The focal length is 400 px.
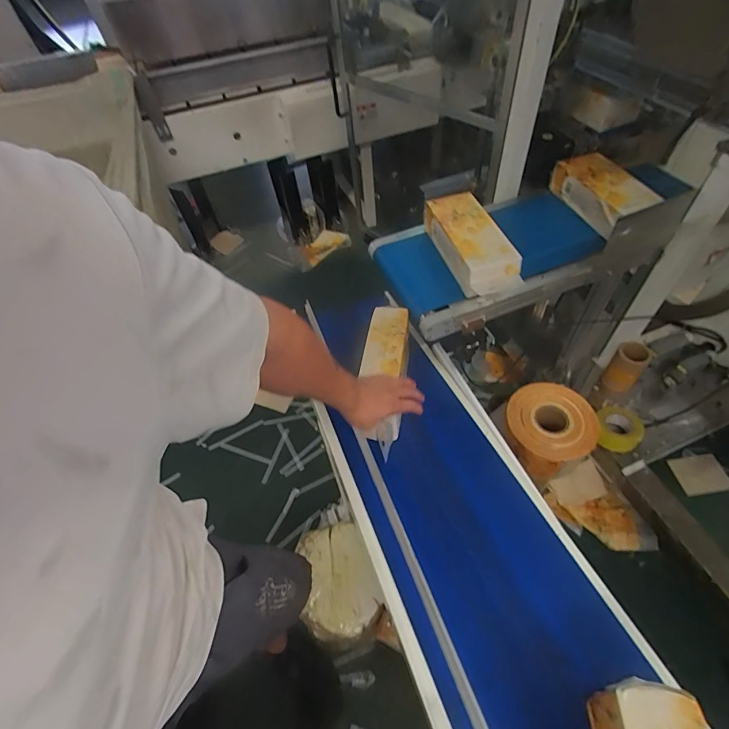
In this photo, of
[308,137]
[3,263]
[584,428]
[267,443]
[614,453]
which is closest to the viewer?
[3,263]

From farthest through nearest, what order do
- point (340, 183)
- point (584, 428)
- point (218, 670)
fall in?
point (340, 183), point (584, 428), point (218, 670)

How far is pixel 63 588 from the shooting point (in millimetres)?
204

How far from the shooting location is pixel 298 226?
7.412ft

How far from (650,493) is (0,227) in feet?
4.851

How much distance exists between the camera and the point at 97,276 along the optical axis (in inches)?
7.96

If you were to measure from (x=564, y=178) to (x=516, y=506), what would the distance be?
97.1cm

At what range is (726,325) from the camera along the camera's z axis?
129.9cm

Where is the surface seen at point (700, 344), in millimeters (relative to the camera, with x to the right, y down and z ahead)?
(1184, -69, 1382)

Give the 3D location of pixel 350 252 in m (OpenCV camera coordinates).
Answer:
(-0.080, -0.633, 2.305)

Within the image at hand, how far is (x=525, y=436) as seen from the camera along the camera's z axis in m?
1.026

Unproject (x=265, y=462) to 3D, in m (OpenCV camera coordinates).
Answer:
(-0.378, 0.377, 1.534)

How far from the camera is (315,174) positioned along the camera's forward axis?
2246 mm

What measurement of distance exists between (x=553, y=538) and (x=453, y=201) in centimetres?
85.6

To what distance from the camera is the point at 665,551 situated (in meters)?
1.172

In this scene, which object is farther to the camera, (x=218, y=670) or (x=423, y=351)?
(x=423, y=351)

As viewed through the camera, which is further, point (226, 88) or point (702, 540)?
point (226, 88)

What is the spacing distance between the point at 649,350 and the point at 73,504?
4.967 feet

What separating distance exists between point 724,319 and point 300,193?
1.965 metres

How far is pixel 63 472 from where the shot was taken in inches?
7.93

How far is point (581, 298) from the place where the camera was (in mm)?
1208

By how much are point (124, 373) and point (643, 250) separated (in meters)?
1.173

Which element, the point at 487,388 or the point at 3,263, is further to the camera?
the point at 487,388
